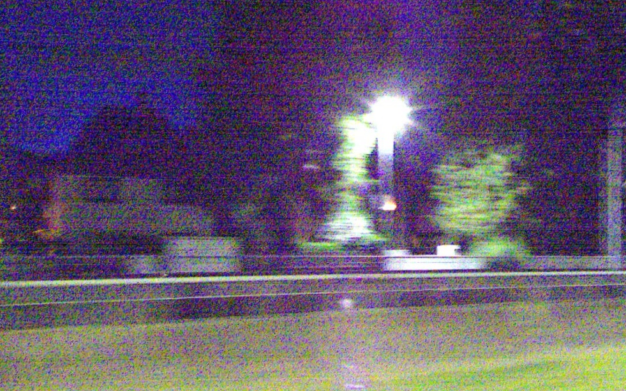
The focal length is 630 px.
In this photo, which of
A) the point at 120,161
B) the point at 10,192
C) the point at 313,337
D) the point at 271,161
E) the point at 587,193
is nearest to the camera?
the point at 313,337

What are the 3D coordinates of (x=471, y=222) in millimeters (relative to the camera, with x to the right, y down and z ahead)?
(6695, 1102, 25854)

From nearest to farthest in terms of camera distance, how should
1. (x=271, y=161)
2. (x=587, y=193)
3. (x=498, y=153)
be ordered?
(x=271, y=161), (x=498, y=153), (x=587, y=193)

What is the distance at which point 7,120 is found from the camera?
43.0ft

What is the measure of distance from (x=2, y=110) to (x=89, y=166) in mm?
22867

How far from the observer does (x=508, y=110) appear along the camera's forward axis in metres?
28.8

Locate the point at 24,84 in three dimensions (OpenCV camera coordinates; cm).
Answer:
(-561, -207, 1306)

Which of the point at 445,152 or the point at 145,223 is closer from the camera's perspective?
the point at 445,152

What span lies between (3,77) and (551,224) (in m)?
23.3

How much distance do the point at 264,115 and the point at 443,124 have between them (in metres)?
10.5

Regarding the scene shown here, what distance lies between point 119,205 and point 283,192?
1583 centimetres

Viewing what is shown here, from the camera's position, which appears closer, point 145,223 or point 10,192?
point 10,192

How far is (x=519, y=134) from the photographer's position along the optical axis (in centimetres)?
2574

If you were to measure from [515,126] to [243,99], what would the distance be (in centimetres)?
1214

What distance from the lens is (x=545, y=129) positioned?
88.8ft

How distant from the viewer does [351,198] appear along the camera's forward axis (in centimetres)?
2484

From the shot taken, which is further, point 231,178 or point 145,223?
point 145,223

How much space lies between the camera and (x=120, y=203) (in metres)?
35.7

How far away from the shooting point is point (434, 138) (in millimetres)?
28364

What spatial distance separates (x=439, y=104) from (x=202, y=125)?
12.6m

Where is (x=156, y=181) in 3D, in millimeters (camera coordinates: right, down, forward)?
(-8754, -732, 36517)

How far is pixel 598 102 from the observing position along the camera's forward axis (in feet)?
109

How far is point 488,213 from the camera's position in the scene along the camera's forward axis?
26.0m
